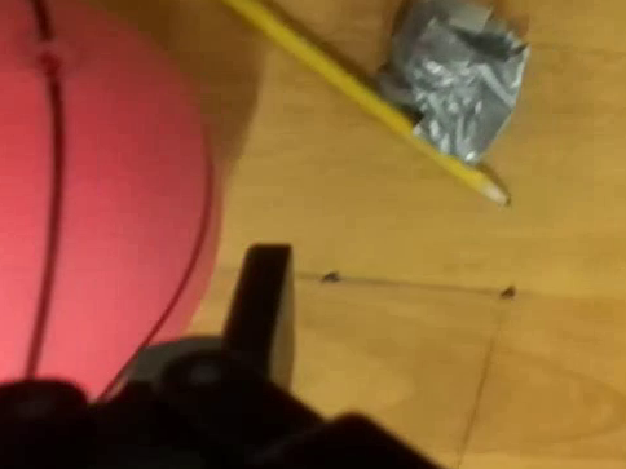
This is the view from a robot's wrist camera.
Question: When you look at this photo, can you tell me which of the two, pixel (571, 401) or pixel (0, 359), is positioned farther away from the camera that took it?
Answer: pixel (571, 401)

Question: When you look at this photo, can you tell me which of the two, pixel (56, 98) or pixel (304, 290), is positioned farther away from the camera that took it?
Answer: pixel (304, 290)

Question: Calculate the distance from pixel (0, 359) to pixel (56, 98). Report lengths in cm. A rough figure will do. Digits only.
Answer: 6

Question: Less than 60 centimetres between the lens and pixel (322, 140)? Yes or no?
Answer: yes

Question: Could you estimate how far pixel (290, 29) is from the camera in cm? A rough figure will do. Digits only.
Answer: 30

